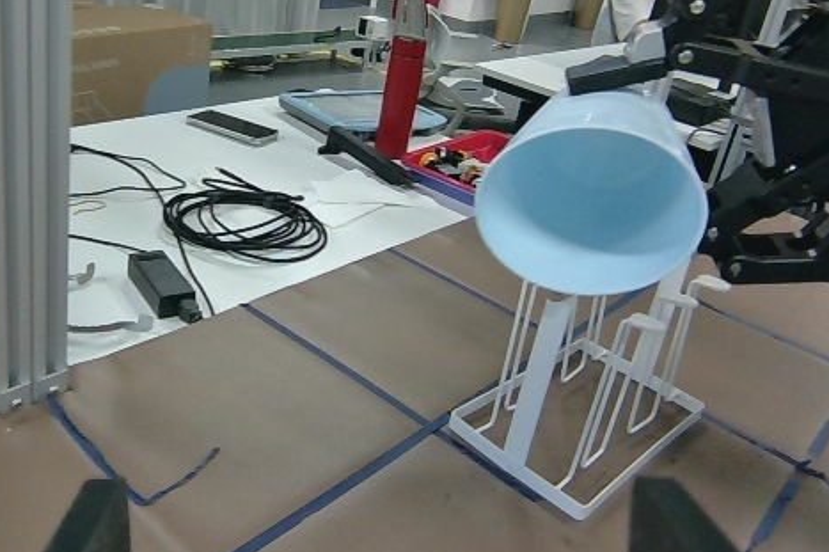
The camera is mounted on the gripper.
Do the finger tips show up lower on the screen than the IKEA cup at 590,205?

Yes.

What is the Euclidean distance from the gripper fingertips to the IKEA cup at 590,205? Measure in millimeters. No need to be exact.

Distance from the claw tips to the IKEA cup at 590,205 is estimated at 259 mm.

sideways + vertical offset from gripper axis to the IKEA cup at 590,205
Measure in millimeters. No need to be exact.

To center the IKEA cup at 590,205 on the tool axis, the gripper moves 111 mm right and 28 mm up.

